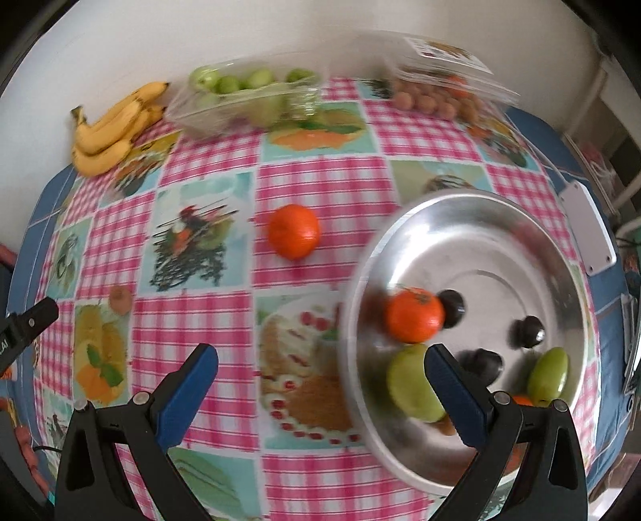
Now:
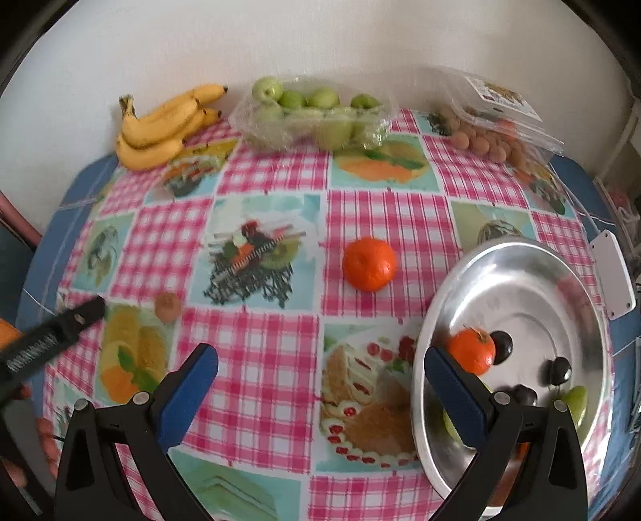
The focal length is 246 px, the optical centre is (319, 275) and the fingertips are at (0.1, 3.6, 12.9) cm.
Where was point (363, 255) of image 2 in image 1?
[283, 223]
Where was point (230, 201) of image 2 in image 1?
[171, 191]
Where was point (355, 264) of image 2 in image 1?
[276, 233]
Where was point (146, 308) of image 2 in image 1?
[105, 305]
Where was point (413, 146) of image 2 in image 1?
[351, 112]
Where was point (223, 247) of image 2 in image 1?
[166, 236]
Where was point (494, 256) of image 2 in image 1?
[435, 210]
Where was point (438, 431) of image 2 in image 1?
[386, 404]
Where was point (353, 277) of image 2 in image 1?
[278, 247]
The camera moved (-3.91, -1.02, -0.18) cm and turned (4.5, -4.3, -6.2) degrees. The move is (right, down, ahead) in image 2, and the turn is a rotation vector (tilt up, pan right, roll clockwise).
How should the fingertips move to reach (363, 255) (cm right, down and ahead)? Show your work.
In image 1: (283, 223)
Lens distortion: small
Without the rotation = (283, 223) rotated by (-4.5, 4.3, 6.2) degrees = (307, 241)
Parallax in x = 307 − 363 = -56 px
Pixels from centre = 307 − 319 = -12 px
Depth = (focal length × move right − pixels from centre × move ahead) / parallax = (246 × (-3.91) − (-12) × (-0.18)) / (-56) = (-961.86 − 2.16) / (-56) = -964.02 / (-56) = 17.2 cm
Right of the camera = (x − centre x) × depth / focal length = (363 − 319) × 17.2 / 246 = 3.1 cm
Down from the camera = (y − centre y) × depth / focal length = (255 − 275) × 17.2 / 246 = -1.4 cm
From the fingertips = (right, down, depth) − fingertips = (3.1, -1.4, 17.2) − (0.1, 3.6, 12.9) = (3.0, -5.0, 4.3) cm
Between the fingers? no
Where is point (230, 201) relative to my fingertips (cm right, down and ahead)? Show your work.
In image 1: (171, 191)
Lens distortion: too large to triangulate
Depth by eye ≈ 23.8 cm
Right of the camera ≈ -9.3 cm
Down from the camera ≈ -7.7 cm
From the fingertips = (right, down, depth) − fingertips = (-9.3, -7.7, 23.8) − (0.1, 3.6, 12.9) = (-9.4, -11.3, 10.9) cm
Between the fingers? no
